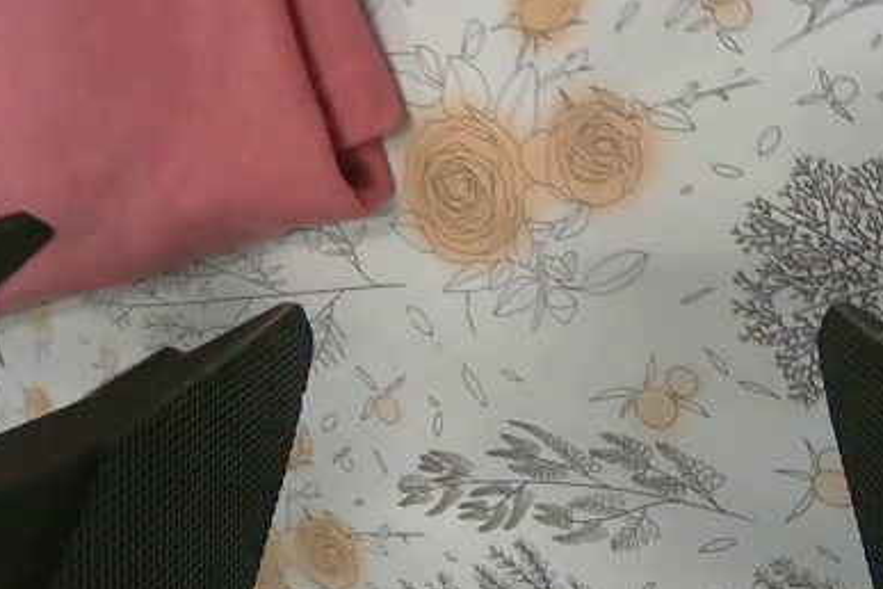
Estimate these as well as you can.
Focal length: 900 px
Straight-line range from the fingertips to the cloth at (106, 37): 0.195 m.
